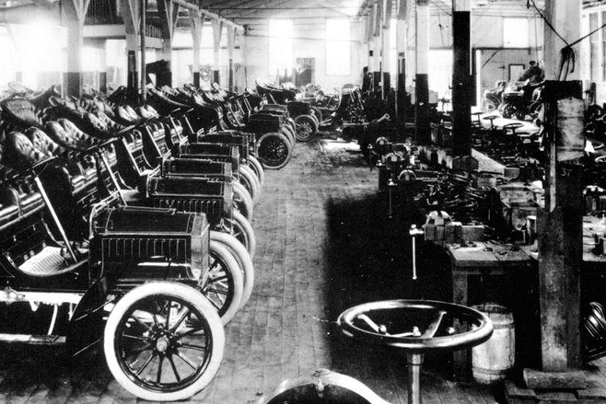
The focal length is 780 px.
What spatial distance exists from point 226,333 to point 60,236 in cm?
132

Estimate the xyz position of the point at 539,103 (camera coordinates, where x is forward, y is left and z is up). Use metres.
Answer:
(20.10, -5.95, 2.50)

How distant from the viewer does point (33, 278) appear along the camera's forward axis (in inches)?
182

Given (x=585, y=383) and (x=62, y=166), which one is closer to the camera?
(x=585, y=383)

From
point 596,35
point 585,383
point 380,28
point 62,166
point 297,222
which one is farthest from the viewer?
point 596,35

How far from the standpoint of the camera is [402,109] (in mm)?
16093

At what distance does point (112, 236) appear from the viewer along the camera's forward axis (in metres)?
4.47

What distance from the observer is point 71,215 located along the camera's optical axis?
5.53m

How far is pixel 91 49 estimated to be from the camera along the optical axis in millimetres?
33533

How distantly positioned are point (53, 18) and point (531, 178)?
763 inches

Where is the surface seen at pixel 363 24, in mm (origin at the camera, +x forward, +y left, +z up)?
(38776, -2981, 8814)

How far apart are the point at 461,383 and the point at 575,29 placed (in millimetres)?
2140

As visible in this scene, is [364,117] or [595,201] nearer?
[595,201]

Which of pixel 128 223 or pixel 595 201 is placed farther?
pixel 595 201

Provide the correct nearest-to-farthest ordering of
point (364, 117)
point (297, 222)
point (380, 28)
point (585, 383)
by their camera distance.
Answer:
point (585, 383) < point (297, 222) < point (364, 117) < point (380, 28)

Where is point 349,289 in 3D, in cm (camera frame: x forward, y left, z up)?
(657, -38, -72)

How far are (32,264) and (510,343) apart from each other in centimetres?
298

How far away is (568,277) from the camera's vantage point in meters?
4.48

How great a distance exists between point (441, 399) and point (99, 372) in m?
1.98

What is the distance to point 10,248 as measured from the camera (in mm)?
5029

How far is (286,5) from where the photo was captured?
33.0 m

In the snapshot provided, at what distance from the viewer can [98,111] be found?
999cm

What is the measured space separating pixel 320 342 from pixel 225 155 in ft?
9.56
